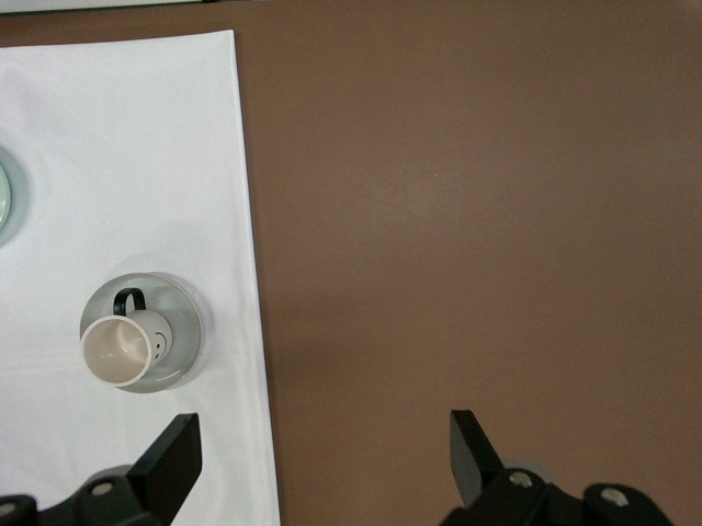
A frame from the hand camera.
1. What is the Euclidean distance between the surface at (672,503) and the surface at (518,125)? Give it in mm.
Around 647 mm
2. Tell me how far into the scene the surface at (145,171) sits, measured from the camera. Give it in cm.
Around 64.0 cm
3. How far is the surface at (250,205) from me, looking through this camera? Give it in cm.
Around 64.3 cm
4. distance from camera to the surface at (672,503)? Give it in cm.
Around 67.2 cm
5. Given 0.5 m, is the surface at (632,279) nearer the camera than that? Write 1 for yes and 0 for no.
0
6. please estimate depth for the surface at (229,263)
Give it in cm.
Around 64.8 cm
